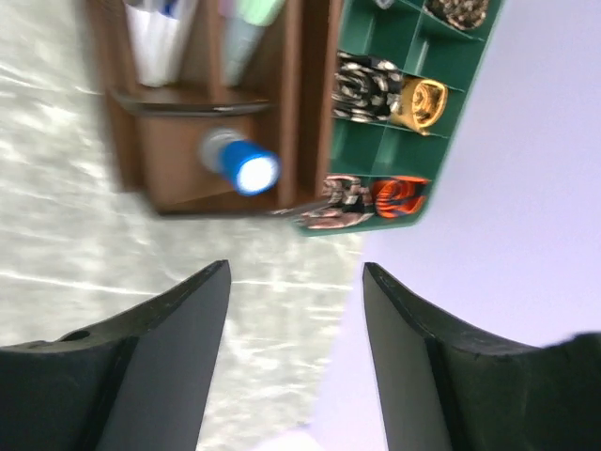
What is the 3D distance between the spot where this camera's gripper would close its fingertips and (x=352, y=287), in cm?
49.9

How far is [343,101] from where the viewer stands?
0.390m

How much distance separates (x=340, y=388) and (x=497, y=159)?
18.88 inches

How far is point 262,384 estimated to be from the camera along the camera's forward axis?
23.86 inches

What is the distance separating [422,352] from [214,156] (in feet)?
0.687

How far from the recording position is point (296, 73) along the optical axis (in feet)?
0.802

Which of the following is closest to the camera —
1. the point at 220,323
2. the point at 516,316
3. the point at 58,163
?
the point at 220,323

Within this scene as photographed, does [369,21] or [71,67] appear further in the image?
[369,21]

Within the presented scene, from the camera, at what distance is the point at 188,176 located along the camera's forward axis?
0.902 ft

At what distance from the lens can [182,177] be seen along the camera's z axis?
0.273 meters

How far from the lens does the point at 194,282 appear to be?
0.118 meters

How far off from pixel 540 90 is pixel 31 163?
49.4cm

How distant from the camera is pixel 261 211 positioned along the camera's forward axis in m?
0.279

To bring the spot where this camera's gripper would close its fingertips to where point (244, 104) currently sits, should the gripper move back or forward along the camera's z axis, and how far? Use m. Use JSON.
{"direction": "forward", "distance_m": 0.099}

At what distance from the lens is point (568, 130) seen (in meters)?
0.382

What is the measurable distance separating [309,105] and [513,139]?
27.8 centimetres

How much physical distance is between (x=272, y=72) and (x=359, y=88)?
17.6cm

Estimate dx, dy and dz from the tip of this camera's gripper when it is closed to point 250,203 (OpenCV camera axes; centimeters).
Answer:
(-3.9, -3.4, 13.9)

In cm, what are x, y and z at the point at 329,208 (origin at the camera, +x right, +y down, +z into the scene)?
(2.5, -1.8, 43.2)

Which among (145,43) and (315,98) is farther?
(315,98)

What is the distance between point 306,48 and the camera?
0.264 metres

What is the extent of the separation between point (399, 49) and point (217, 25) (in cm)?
23.7

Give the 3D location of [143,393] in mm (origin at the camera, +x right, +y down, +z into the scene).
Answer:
(-34, 35, 75)

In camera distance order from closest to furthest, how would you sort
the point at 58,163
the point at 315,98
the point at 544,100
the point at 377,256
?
1. the point at 315,98
2. the point at 58,163
3. the point at 544,100
4. the point at 377,256

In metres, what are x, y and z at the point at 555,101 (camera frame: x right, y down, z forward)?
(0.264, -0.130, 0.389)

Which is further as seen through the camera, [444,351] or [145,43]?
[145,43]

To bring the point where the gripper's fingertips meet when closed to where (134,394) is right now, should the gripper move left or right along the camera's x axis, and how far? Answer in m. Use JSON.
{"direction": "left", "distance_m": 0.029}
